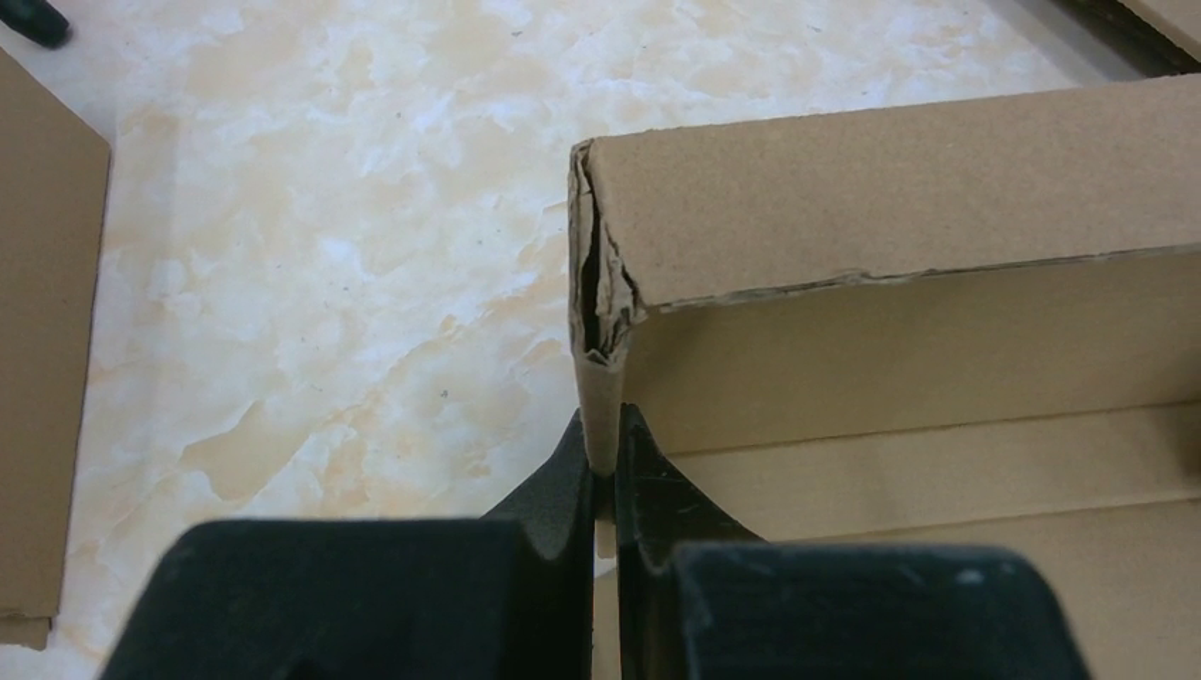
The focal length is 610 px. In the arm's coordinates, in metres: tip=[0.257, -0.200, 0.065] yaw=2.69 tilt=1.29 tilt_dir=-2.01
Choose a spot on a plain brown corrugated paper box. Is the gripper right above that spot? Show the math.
Plain brown corrugated paper box: pixel (51, 149)
Spot straight below the gripper: (610, 419)
Offset right in the picture ≈ -0.202 m
Offset up in the picture ≈ 0.107 m
Picture right, in the arm's axes = (cos(yaw), sin(yaw)) = (cos(2.69), sin(2.69)) = (-0.900, 0.436)
Picture up, in the arm's axes = (-sin(yaw), cos(yaw)) = (-0.436, -0.900)
Move = offset right · picture right + offset up · picture up = -0.202 · (-0.900, 0.436) + 0.107 · (-0.436, -0.900) = (0.135, -0.184) m
New position = tip + move = (0.257, -0.200) + (0.135, -0.184) = (0.392, -0.384) m
Length of the move = √(0.135² + (-0.184)²) = 0.228 m
Lined up (within 0.02 m)? 0.228 ≥ 0.02, so no
